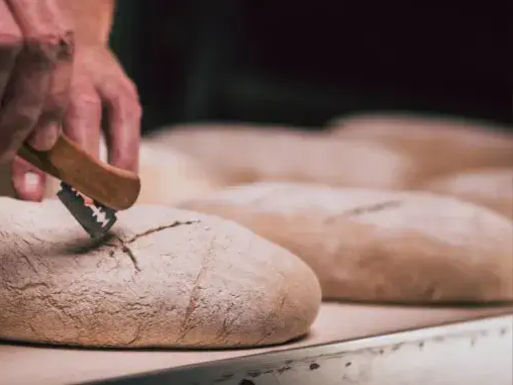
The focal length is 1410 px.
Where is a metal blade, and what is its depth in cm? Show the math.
Pixel: (87, 213)
Edges: (60, 190), (109, 228)
Span in pixels = √((109 − 60)² + (228 − 190)²) = 62 px
True span ≈ 3.0 cm
Depth = focal length × true span ÷ span in pixels = 1410 × 3.0 ÷ 62 = 68.2 cm
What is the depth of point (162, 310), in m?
0.656
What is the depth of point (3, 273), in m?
0.664
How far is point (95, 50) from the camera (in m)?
0.790
